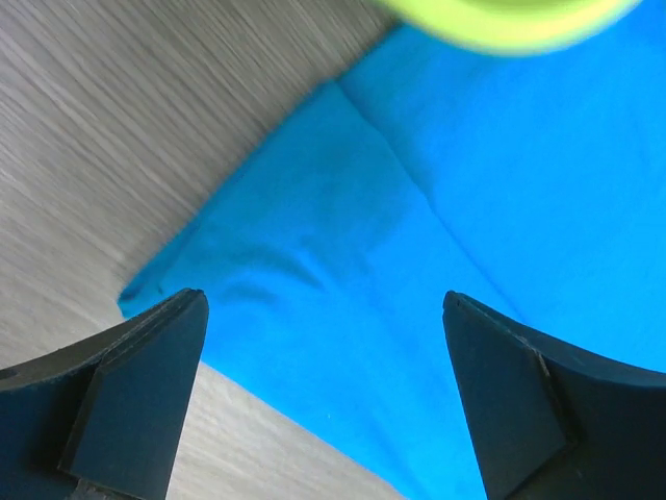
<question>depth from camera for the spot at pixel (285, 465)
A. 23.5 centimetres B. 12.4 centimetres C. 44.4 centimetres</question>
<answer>A. 23.5 centimetres</answer>
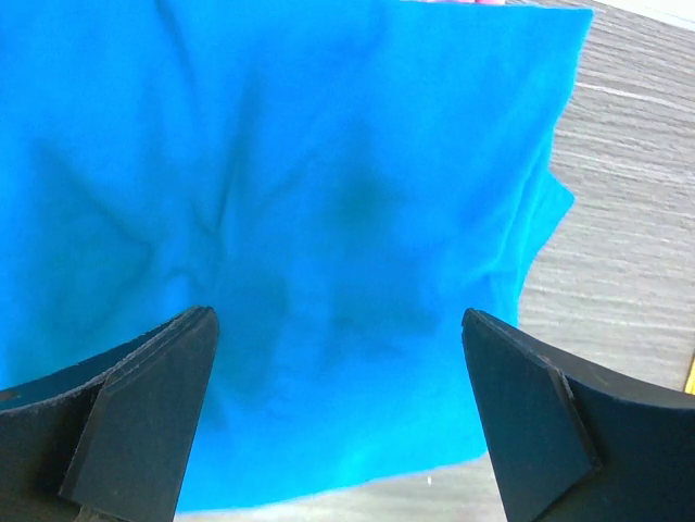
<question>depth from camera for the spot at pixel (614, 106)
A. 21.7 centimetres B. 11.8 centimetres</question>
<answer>A. 21.7 centimetres</answer>
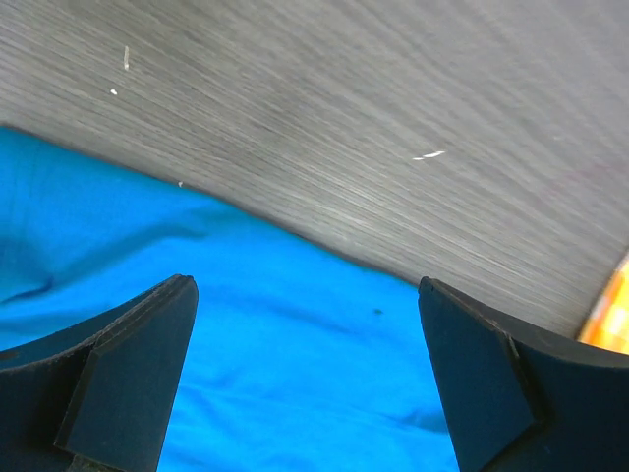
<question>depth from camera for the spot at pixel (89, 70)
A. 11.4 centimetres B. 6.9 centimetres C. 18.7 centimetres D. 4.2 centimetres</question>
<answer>C. 18.7 centimetres</answer>
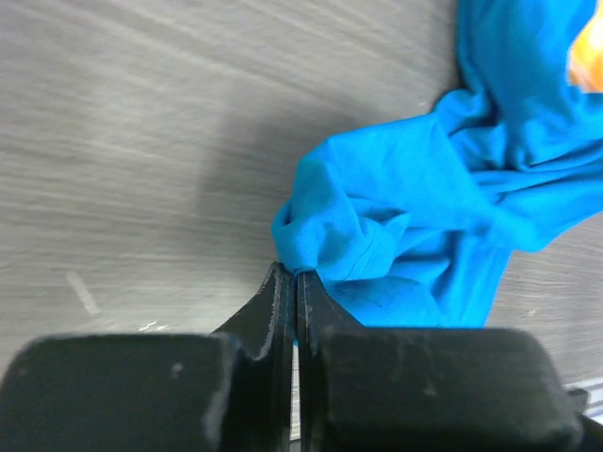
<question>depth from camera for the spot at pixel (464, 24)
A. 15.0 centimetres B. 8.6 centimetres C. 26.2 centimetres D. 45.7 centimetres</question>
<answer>C. 26.2 centimetres</answer>
